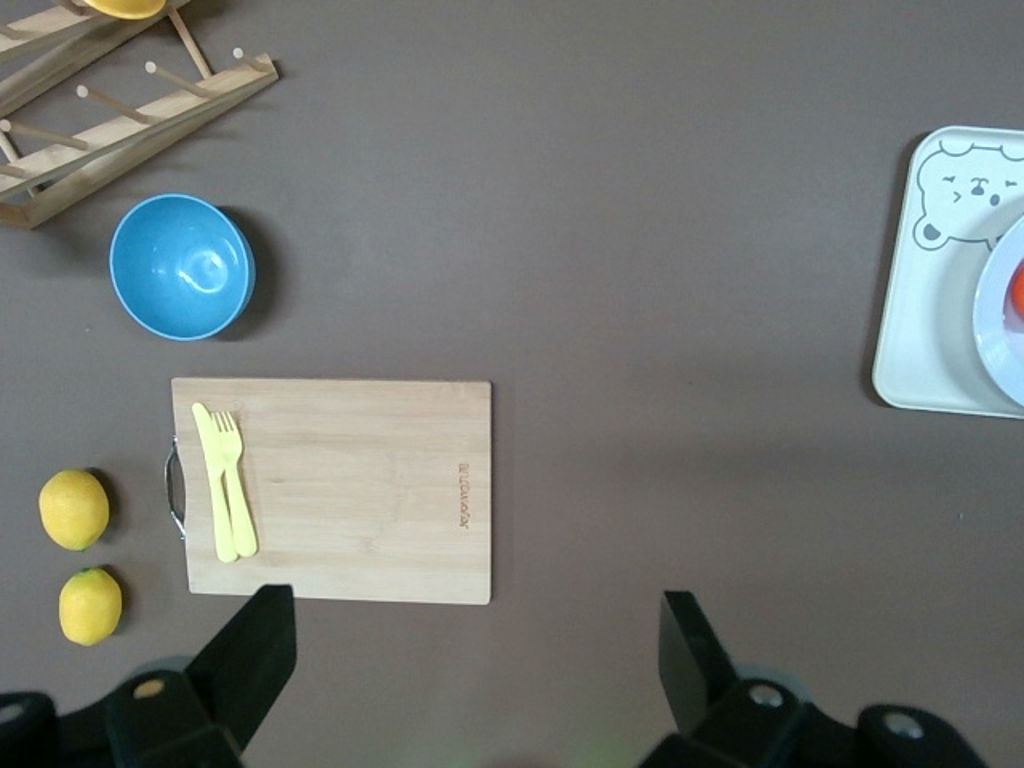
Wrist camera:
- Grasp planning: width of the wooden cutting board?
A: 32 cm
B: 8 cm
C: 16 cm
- A
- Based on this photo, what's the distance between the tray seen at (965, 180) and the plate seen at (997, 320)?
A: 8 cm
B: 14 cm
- B
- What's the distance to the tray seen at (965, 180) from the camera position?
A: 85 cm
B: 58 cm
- B
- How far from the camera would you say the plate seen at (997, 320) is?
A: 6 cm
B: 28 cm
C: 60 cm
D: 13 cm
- C
